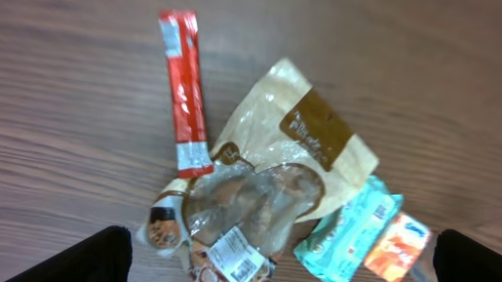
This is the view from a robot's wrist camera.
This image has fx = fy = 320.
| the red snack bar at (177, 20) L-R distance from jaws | Left by 10.3 cm. |
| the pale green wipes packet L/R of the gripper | Right. |
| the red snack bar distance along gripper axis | 24.1 cm. |
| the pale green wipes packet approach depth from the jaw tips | 17.8 cm. |
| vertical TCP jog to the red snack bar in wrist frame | Up by 4.0 cm. |
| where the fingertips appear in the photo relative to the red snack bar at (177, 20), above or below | Below. |
